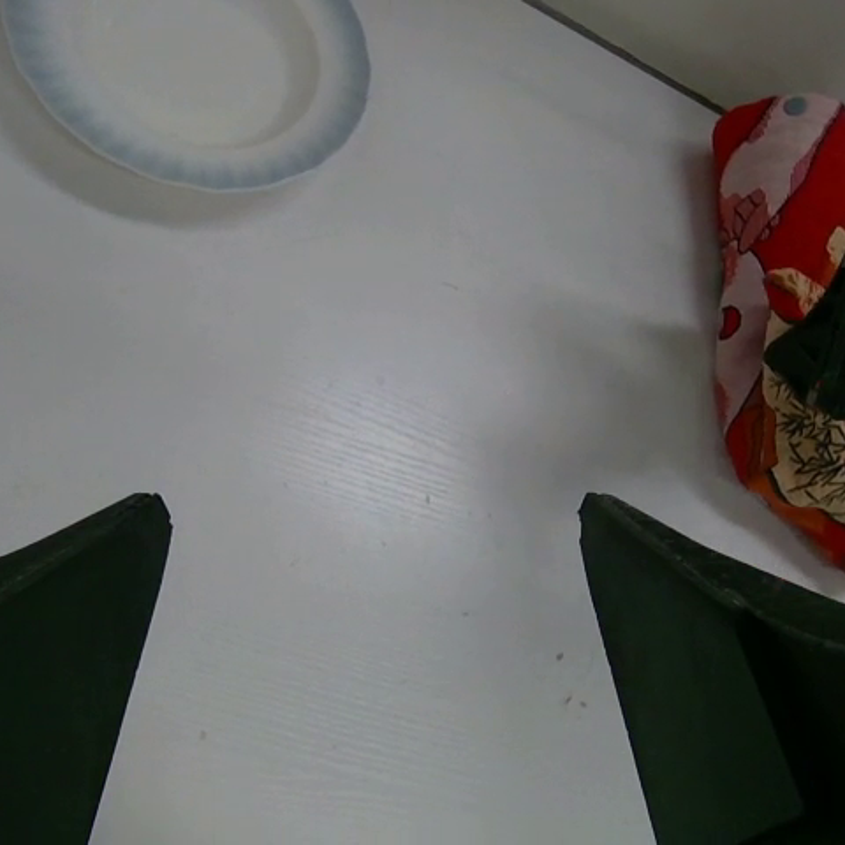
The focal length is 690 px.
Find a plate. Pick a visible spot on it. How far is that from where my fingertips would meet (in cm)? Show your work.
Where the fingertips would meet: at (372, 507), depth ~ 14.9 cm
Plate: at (212, 95), depth ~ 43.0 cm
Ahead = object depth - fingertip depth = 43.0 - 14.9 = 28.1 cm
Right of the fingertips ~ -11.2 cm
Down from the fingertips ~ -22.8 cm
Straight-line distance = sqrt(ahead**2 + right**2 + down**2) = sqrt(28.1**2 + (-11.2)**2 + (-22.8)**2) = 37.9 cm
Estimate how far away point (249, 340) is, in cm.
40.8
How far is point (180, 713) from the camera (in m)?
0.352
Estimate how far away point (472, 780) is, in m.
0.395
